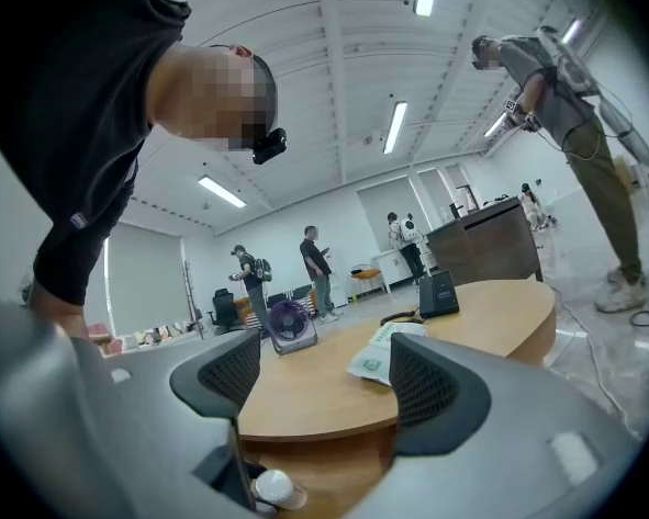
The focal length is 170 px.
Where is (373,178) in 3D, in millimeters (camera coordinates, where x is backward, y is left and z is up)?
(-3881, -1263, 2066)

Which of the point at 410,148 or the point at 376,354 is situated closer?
the point at 376,354

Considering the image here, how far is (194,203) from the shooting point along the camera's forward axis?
2.825 metres

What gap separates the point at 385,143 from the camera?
248.4 centimetres

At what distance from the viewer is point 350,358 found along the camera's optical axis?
404 mm

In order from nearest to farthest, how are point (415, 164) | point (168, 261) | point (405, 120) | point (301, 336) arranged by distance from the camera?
point (301, 336), point (405, 120), point (168, 261), point (415, 164)

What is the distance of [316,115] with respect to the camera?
6.321 feet

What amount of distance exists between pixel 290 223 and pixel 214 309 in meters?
2.814

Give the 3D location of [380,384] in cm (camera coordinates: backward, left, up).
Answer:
(-26.2, -10.3, -23.3)

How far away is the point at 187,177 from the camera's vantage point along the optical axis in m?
2.113

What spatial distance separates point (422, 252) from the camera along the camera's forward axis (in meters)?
3.151

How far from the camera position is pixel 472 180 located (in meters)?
3.442

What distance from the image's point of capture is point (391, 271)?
3124mm

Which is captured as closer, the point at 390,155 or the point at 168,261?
the point at 168,261

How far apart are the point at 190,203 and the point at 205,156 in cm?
136.3

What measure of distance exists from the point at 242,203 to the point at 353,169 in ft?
8.482

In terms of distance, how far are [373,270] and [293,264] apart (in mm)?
1822

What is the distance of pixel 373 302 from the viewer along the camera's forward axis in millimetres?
2808

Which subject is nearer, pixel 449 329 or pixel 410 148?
pixel 449 329

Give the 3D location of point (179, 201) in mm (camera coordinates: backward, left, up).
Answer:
(-2545, 2855, 1120)

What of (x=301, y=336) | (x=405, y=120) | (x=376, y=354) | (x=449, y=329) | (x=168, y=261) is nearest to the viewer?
(x=376, y=354)

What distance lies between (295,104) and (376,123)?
4.785ft

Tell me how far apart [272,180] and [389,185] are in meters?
2.829
